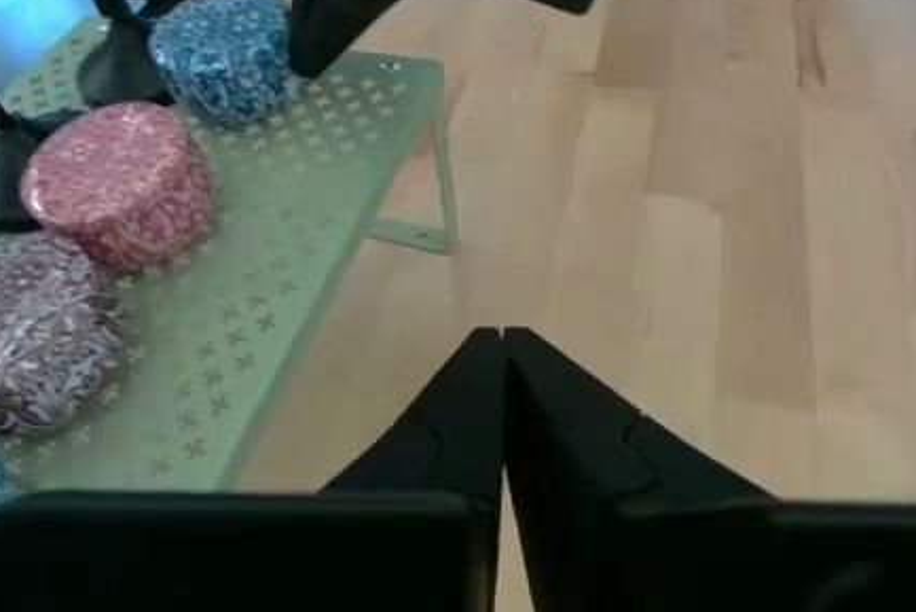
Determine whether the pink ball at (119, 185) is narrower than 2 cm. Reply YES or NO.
NO
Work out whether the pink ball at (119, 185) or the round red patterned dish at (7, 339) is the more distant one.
the pink ball
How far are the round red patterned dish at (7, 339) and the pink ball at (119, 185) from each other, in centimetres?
approximately 6.2 cm
